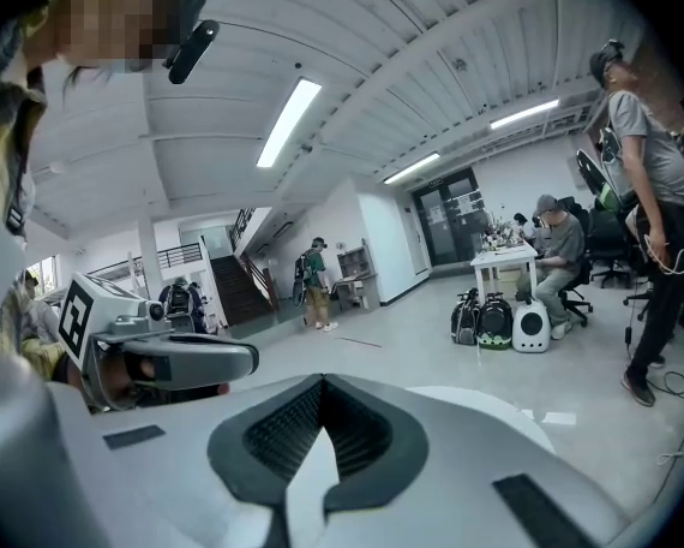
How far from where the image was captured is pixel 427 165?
357.0cm

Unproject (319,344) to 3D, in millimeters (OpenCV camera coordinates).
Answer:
(-314, 1014, 2495)

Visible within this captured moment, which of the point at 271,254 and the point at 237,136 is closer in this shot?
the point at 237,136

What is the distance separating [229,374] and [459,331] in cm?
189.7

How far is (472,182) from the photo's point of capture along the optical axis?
3634 millimetres

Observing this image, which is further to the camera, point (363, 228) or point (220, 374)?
point (363, 228)

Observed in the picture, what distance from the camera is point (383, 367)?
159.7 centimetres

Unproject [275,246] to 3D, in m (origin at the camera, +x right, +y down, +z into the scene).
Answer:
(-2.082, -0.862, 5.459)

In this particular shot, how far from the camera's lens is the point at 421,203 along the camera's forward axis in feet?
15.369

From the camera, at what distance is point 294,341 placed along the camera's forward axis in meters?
2.809

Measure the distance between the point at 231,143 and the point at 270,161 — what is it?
0.580 metres

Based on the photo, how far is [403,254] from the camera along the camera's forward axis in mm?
4095

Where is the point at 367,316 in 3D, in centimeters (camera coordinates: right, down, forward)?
(46.2, 75.4, 316.7)

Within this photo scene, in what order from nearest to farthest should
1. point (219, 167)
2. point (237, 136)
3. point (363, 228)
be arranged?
1. point (237, 136)
2. point (219, 167)
3. point (363, 228)

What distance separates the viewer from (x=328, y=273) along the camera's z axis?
4349 millimetres

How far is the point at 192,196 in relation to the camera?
229.3 cm

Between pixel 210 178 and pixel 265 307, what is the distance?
3577 millimetres

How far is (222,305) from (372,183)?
15.422 feet

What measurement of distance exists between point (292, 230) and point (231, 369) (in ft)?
16.958

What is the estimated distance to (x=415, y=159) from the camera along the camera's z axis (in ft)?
10.165

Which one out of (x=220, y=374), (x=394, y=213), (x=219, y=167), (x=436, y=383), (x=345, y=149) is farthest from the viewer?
(x=394, y=213)

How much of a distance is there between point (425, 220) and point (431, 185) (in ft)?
3.074

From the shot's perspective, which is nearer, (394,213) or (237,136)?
(237,136)
